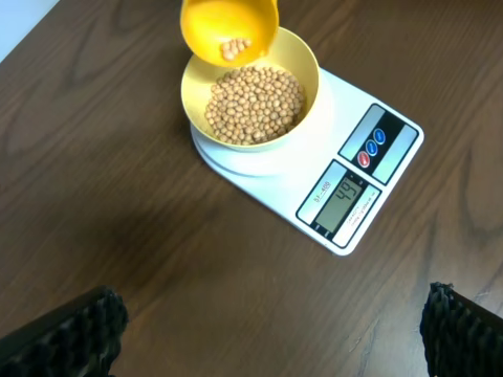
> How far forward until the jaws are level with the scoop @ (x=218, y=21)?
19.7 cm or so.
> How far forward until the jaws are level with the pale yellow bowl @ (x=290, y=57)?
26.5 cm or so.
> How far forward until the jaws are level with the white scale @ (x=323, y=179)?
22.0 cm or so.
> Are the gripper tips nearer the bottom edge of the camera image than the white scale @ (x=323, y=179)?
Yes.
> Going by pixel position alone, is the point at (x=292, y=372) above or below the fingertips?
The point at (x=292, y=372) appears below the fingertips in the camera image.
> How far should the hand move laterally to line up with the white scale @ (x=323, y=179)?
4.4 cm right to line up with the white scale @ (x=323, y=179).
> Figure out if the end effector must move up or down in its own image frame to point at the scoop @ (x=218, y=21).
Camera frame says up.
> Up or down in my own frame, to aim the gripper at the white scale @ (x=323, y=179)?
In the tool frame, the vertical direction toward the white scale @ (x=323, y=179) is down.
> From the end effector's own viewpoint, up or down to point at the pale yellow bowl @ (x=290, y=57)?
Nudge it up.
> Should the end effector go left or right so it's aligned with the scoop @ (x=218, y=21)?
Pretty sure it's left.
